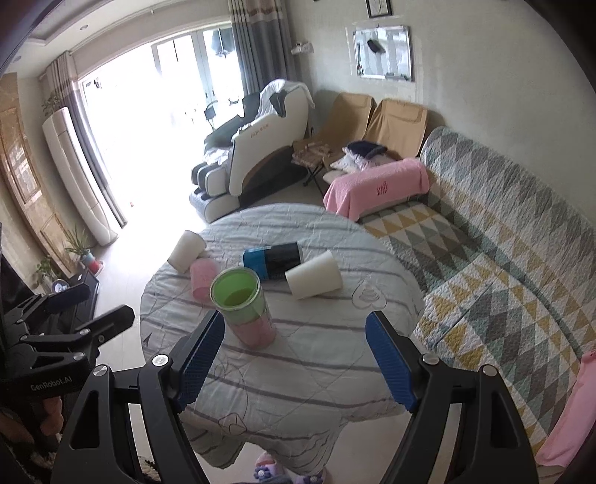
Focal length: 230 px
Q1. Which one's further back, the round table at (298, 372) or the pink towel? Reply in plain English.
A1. Looks like the pink towel.

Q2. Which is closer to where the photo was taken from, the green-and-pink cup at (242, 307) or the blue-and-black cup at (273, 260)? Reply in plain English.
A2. Should be the green-and-pink cup.

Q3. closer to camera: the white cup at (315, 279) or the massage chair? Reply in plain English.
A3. the white cup

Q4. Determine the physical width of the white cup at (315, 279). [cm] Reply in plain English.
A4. That'd be about 6.2 centimeters.

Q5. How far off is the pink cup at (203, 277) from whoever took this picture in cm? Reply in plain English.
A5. The depth is 40.9 centimeters.

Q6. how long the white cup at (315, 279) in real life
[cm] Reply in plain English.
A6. My estimate is 8.8 centimeters.

